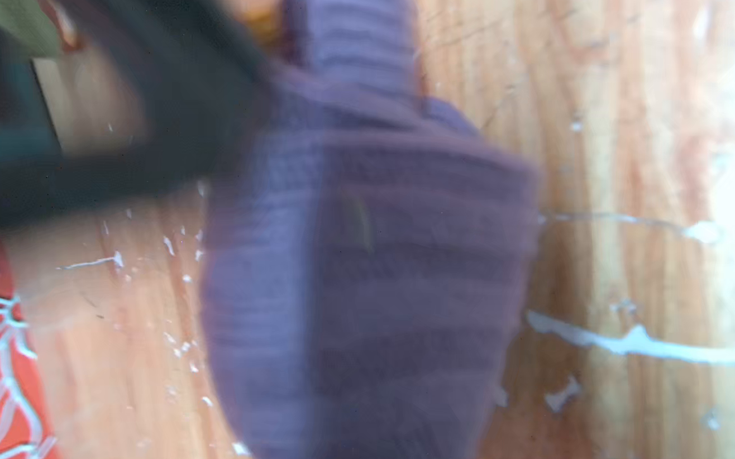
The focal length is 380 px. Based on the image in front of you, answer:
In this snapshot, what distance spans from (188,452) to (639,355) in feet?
0.83

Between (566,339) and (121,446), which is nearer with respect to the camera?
(566,339)

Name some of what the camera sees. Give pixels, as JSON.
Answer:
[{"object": "purple sock", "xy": [368, 274]}]

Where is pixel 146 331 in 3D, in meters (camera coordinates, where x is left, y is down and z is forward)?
(0.139, 0.059, 0.244)

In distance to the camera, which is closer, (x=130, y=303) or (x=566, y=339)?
(x=566, y=339)

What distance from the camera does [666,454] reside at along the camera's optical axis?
81mm

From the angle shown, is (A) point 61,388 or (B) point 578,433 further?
(A) point 61,388

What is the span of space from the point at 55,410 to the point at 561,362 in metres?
0.60

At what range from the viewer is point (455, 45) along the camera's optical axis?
8.5 centimetres

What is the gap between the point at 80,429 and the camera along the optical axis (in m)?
0.41

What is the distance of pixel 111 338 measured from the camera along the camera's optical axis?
29.0cm

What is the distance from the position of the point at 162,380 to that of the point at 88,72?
18.1cm

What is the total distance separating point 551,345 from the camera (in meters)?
0.09

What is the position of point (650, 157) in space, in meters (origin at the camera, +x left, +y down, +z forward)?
(-0.053, -0.013, 0.069)

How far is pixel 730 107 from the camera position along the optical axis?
0.200 feet

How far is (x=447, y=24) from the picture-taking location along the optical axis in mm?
85

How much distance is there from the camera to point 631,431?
8.4cm
